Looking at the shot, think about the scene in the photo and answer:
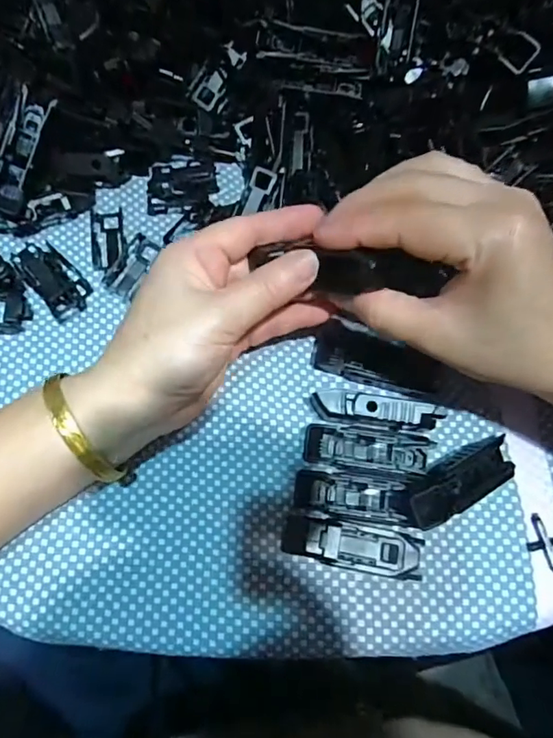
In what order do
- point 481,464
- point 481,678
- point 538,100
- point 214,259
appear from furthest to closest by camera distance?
point 481,678, point 538,100, point 481,464, point 214,259

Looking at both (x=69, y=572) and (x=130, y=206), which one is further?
(x=130, y=206)

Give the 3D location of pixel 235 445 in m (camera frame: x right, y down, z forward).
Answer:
(-0.022, 0.041, 0.268)

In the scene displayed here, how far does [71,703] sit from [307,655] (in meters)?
0.163

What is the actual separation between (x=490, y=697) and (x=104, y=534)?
0.349m

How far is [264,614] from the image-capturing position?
0.242m

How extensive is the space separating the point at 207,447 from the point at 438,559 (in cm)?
13.0

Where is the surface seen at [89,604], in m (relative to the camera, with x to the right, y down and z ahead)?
(-0.090, 0.114, 0.244)

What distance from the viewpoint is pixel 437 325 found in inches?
8.18

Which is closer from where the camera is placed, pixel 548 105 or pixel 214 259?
pixel 214 259

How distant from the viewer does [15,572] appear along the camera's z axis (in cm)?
24.9

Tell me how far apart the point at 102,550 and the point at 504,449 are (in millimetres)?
214

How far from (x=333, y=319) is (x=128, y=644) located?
194mm

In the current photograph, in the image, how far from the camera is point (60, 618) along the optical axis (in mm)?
243

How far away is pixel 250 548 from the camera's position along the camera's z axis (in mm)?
251

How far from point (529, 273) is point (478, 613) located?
163 mm

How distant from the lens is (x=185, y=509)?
0.842 feet

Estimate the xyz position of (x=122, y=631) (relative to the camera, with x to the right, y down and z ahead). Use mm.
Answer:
(-74, 126, 241)

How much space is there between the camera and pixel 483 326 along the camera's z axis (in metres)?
0.196

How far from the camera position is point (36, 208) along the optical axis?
294 millimetres

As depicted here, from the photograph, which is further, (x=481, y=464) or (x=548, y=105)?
(x=548, y=105)

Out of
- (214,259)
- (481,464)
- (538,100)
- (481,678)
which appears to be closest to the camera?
(214,259)

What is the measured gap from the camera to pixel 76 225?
1.019ft
